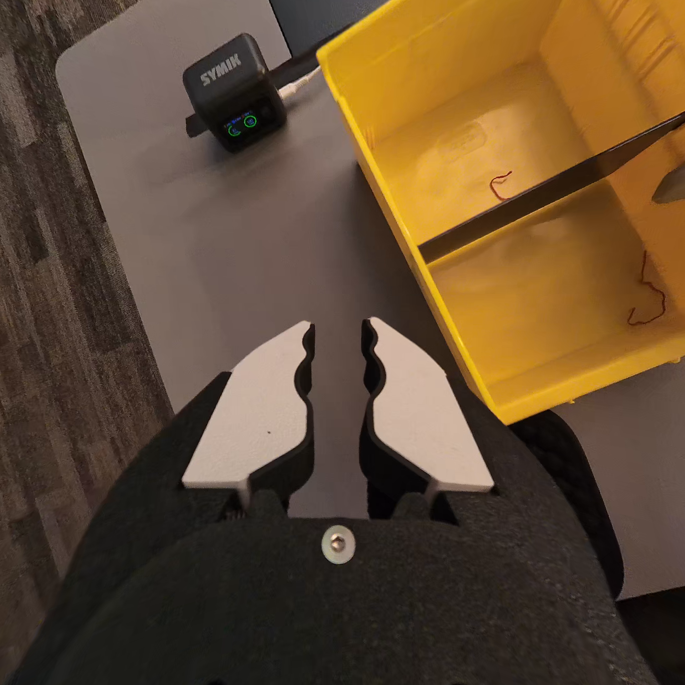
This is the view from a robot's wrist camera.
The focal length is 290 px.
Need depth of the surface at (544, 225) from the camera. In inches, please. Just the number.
10.4
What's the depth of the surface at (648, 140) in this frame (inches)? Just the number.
7.6
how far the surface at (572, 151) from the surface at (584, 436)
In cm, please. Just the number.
25.8
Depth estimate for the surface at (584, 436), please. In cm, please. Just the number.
25.8
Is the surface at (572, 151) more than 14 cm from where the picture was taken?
Yes
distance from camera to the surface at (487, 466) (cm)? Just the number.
6.7
